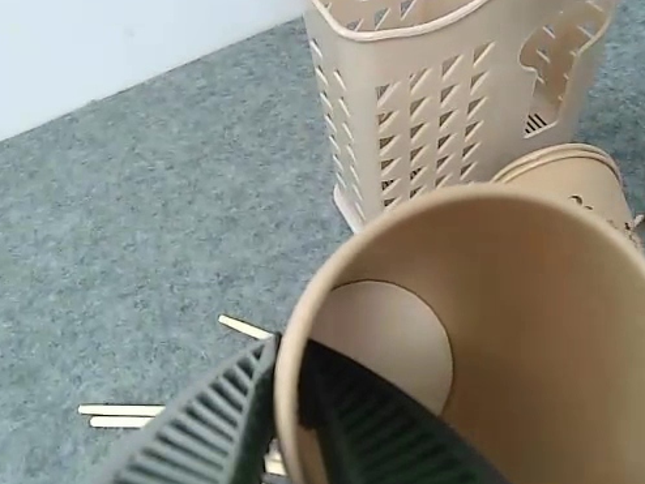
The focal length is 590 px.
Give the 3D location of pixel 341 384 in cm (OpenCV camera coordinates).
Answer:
(0.4, 2.8, 11.4)

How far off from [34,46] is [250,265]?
0.784 ft

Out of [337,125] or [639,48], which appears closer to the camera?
[337,125]

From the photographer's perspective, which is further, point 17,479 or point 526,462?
point 17,479

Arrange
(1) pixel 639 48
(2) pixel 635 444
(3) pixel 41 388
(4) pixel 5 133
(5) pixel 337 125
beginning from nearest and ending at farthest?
(2) pixel 635 444
(5) pixel 337 125
(3) pixel 41 388
(1) pixel 639 48
(4) pixel 5 133

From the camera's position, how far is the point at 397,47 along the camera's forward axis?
9.41 inches

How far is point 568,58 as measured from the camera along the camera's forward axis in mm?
304

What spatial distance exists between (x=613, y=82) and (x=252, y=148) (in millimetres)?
259

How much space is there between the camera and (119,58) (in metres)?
0.47

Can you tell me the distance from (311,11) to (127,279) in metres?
0.21

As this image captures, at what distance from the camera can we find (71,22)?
0.44m

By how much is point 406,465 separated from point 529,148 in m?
0.28

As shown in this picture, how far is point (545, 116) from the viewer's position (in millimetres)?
325

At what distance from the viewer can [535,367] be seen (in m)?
0.15

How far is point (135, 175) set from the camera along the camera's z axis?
431mm

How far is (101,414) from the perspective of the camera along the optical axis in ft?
1.06

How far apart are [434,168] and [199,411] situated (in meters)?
0.23

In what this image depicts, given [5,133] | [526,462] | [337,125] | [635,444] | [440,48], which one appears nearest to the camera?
[635,444]

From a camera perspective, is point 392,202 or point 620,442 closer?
point 620,442

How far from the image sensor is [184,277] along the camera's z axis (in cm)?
37.2

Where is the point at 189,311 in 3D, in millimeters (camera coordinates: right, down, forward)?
(-80, 42, 357)

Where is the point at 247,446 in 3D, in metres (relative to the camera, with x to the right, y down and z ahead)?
(-0.012, 0.034, 0.096)

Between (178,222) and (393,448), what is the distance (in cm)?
32.7
